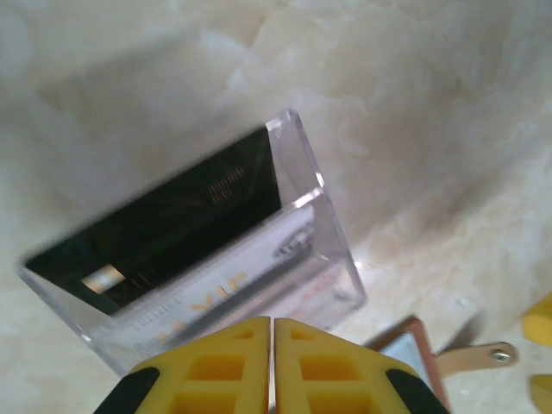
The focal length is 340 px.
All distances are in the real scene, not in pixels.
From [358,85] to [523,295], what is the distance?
8.86 inches

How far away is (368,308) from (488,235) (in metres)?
0.112

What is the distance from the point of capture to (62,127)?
0.151 meters

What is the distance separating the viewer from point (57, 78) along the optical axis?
0.486 feet

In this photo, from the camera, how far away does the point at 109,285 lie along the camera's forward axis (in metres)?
0.123

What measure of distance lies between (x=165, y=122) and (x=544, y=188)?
0.941ft

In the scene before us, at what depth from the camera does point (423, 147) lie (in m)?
0.220

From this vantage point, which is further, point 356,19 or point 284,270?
point 356,19

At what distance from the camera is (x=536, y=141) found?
25.4cm

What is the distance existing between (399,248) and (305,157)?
0.301 ft

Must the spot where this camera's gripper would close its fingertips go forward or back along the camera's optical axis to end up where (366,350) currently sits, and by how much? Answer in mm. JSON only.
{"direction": "back", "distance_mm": 22}

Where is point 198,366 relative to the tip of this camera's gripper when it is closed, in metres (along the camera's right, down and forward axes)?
(-0.016, -0.002, -0.023)

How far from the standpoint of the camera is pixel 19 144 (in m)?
0.147

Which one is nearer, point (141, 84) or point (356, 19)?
point (141, 84)

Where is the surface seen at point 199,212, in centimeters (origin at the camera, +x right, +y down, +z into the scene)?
(-2.6, 0.1, 12.5)

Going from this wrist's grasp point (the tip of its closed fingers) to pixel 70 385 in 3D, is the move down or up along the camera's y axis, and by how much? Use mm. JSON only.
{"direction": "down", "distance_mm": 53}

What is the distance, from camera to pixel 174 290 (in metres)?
0.119

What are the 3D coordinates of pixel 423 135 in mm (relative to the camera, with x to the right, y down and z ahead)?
(99, -48, 218)

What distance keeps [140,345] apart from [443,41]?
0.793 ft

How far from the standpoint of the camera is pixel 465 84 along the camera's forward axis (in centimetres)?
22.4

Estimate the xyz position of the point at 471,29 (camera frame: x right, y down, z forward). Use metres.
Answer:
(0.132, -0.118, 0.219)

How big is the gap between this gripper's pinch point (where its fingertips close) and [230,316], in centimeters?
6.1

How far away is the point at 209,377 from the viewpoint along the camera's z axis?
7.3cm

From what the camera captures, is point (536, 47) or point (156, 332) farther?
point (536, 47)

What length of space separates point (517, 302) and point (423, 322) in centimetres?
9.6

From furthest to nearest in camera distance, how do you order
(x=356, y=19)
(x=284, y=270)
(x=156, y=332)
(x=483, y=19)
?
(x=483, y=19) → (x=356, y=19) → (x=284, y=270) → (x=156, y=332)

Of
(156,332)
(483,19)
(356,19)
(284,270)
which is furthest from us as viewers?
(483,19)
